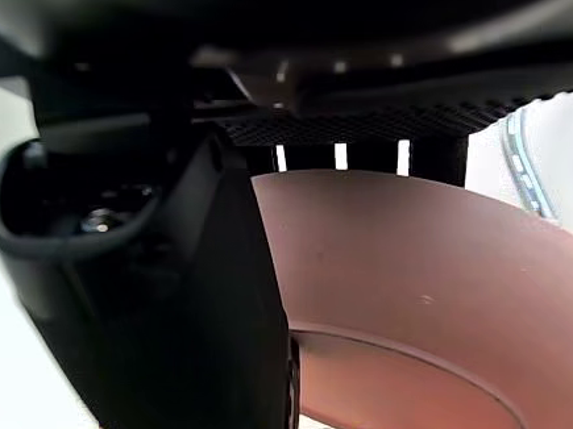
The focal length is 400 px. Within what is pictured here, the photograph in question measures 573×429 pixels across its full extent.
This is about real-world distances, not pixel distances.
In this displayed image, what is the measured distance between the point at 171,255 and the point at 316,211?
5.2 cm

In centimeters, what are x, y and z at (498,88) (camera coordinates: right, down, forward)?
(2.9, -1.7, 5.4)

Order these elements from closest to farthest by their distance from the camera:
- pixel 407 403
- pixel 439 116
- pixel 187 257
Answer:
pixel 187 257
pixel 439 116
pixel 407 403

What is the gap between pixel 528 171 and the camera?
0.409 metres

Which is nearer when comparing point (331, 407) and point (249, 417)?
point (249, 417)

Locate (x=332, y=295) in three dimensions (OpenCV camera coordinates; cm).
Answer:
(1.0, 1.8, 8.8)

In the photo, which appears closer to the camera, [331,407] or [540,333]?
[540,333]

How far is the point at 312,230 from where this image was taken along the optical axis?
9.4cm

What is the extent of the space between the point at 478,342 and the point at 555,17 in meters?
0.067

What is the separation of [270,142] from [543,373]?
0.086 meters

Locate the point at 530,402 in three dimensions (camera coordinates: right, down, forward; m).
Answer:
(0.062, 0.048, 0.091)

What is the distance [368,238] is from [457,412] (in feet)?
0.358

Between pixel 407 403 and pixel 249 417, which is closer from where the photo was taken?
pixel 249 417

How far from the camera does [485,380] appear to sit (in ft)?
0.280

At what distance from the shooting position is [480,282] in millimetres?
84

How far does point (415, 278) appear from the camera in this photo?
0.280ft

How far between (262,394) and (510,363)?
0.201ft

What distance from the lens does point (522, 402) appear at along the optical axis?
0.090 metres

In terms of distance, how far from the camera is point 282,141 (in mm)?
91

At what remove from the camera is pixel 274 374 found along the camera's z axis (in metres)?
0.066

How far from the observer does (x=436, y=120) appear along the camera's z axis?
0.074 metres

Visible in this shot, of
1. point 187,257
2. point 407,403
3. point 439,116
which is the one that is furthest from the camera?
point 407,403

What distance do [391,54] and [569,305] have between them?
0.253 ft
